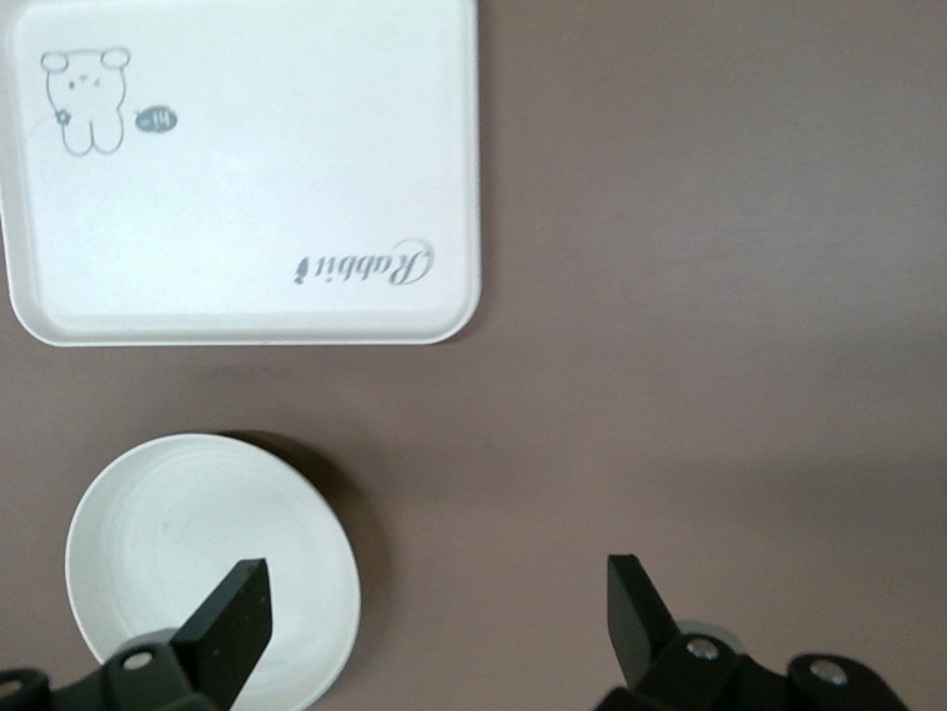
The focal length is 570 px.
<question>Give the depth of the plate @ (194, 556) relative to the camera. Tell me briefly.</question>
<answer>The camera is separated from the plate @ (194, 556) by 0.381 metres.</answer>
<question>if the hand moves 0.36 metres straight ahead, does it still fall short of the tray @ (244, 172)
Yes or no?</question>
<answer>no</answer>
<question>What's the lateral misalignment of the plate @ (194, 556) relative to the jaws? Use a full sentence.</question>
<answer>Seen from the wrist camera, the plate @ (194, 556) is offset from the fingertips by 0.177 metres left.</answer>
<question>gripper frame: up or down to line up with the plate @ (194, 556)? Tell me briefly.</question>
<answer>It's down.</answer>
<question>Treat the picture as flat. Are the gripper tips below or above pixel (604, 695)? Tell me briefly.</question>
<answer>In the picture, the gripper tips are above pixel (604, 695).</answer>
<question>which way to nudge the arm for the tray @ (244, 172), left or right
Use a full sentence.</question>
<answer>Relative to my fingers, the tray @ (244, 172) is on my left.</answer>
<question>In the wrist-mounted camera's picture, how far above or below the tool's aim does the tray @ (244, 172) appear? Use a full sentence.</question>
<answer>From the hand camera's perspective, the tray @ (244, 172) is offset from the gripper centerline by 0.151 metres up.</answer>
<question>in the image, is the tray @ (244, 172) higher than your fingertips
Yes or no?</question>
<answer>Yes.</answer>
